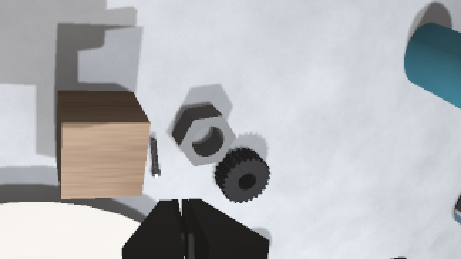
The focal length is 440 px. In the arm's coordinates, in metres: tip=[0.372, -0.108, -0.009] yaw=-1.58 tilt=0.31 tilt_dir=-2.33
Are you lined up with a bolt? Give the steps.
Bolt: at (154, 155)
Going straight down, the gripper lands at: (135, 128)
Error right in the picture ≈ 0.019 m
Error up in the picture ≈ -0.041 m
Picture right, in the arm's axes = (cos(yaw), sin(yaw)) = (cos(-1.58), sin(-1.58)) = (-0.009, -1.000)
Picture up, in the arm's axes = (-sin(yaw), cos(yaw)) = (1.000, -0.009)
Move = error right * picture right + error up * picture up = 0.019 * (-0.009, -1.000) + (-0.041) * (1.000, -0.009) = (-0.041, -0.019) m
Target = tip + move = (0.372, -0.108) + (-0.041, -0.019) = (0.331, -0.127) m
Length of the move = sqrt((-0.041)^2 + (-0.019)^2) = 0.045 m
Lined up (within 0.02 m)? 0.045 >= 0.02, so no
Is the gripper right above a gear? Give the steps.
Gear: at (236, 168)
Going straight down, the gripper lands at: (135, 128)
Error right in the picture ≈ 0.071 m
Error up in the picture ≈ -0.053 m
Picture right, in the arm's axes = (cos(yaw), sin(yaw)) = (cos(-1.58), sin(-1.58)) = (-0.009, -1.000)
Picture up, in the arm's axes = (-sin(yaw), cos(yaw)) = (1.000, -0.009)
Move = error right * picture right + error up * picture up = 0.071 * (-0.009, -1.000) + (-0.053) * (1.000, -0.009) = (-0.054, -0.071) m
Target = tip + move = (0.372, -0.108) + (-0.054, -0.071) = (0.318, -0.179) m
Length of the move = sqrt((-0.054)^2 + (-0.071)^2) = 0.089 m
Lined up (within 0.02 m)? 0.089 >= 0.02, so no
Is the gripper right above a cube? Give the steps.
Cube: at (100, 144)
Going straight down, the gripper lands at: (135, 128)
Error right in the picture ≈ -0.018 m
Error up in the picture ≈ -0.006 m
Picture right, in the arm's axes = (cos(yaw), sin(yaw)) = (cos(-1.58), sin(-1.58)) = (-0.009, -1.000)
Picture up, in the arm's axes = (-sin(yaw), cos(yaw)) = (1.000, -0.009)
Move = error right * picture right + error up * picture up = -0.018 * (-0.009, -1.000) + (-0.006) * (1.000, -0.009) = (-0.006, 0.018) m
Target = tip + move = (0.372, -0.108) + (-0.006, 0.018) = (0.366, -0.090) m
Length of the move = sqrt((-0.006)^2 + 0.018^2) = 0.019 m
Lined up (within 0.02 m)? 0.019 < 0.02, so yes
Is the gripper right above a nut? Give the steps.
Nut: at (212, 143)
Going straight down, the gripper lands at: (135, 128)
Error right in the picture ≈ 0.057 m
Error up in the picture ≈ -0.036 m
Picture right, in the arm's axes = (cos(yaw), sin(yaw)) = (cos(-1.58), sin(-1.58)) = (-0.009, -1.000)
Picture up, in the arm's axes = (-sin(yaw), cos(yaw)) = (1.000, -0.009)
Move = error right * picture right + error up * picture up = 0.057 * (-0.009, -1.000) + (-0.036) * (1.000, -0.009) = (-0.037, -0.057) m
Target = tip + move = (0.372, -0.108) + (-0.037, -0.057) = (0.335, -0.165) m
Length of the move = sqrt((-0.037)^2 + (-0.057)^2) = 0.068 m
Lined up (within 0.02 m)? 0.068 >= 0.02, so no
